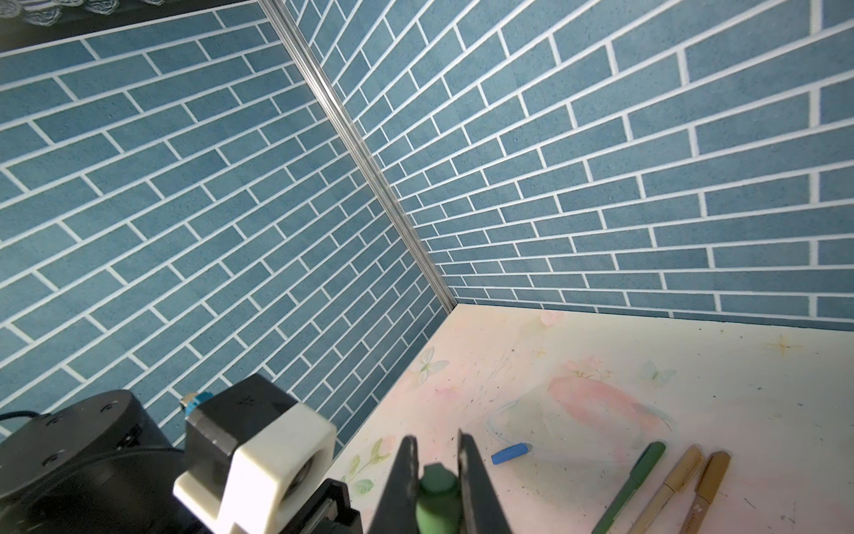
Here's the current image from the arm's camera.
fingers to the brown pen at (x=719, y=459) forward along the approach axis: 15 cm
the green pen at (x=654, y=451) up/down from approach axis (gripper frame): down by 26 cm
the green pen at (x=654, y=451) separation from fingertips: 43 cm
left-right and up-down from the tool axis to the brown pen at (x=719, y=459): right by 33 cm / down by 24 cm
